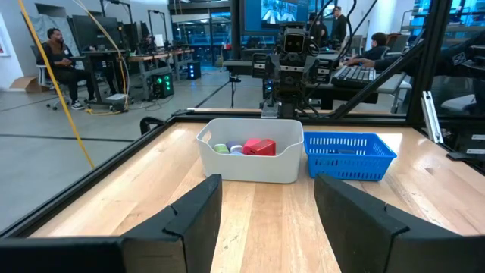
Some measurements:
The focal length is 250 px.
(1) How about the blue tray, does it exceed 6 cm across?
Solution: Yes.
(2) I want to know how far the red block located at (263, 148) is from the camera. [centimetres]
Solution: 48.6 cm.
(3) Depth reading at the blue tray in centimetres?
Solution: 42.0 cm.
